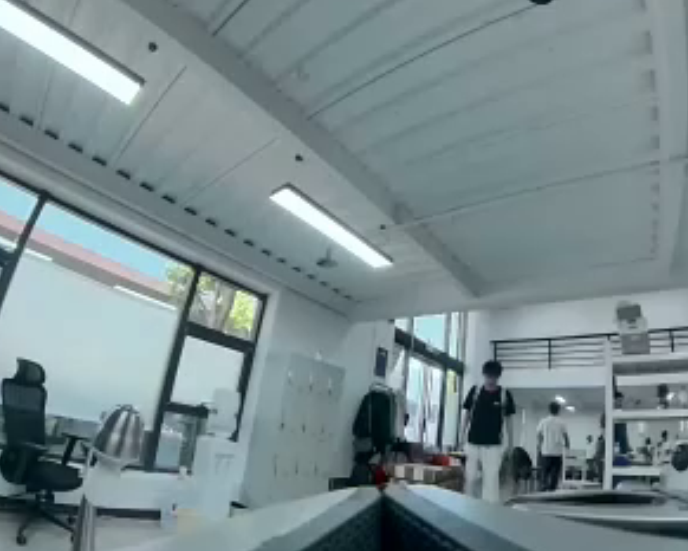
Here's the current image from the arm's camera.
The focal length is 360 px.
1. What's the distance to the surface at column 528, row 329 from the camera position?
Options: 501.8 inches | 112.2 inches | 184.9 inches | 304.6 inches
184.9 inches
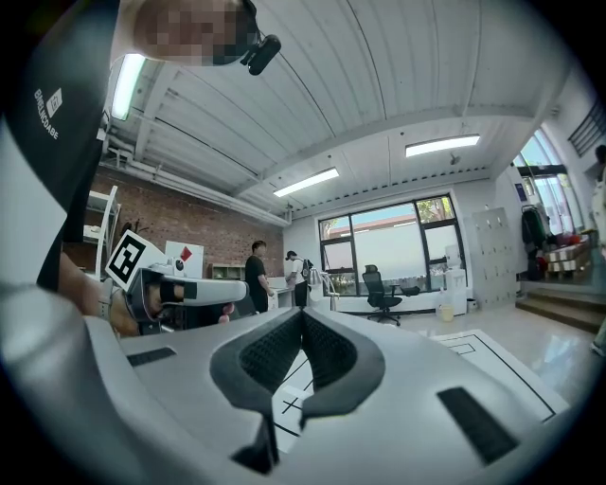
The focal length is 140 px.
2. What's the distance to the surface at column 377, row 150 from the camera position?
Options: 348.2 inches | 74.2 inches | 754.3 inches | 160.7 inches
74.2 inches
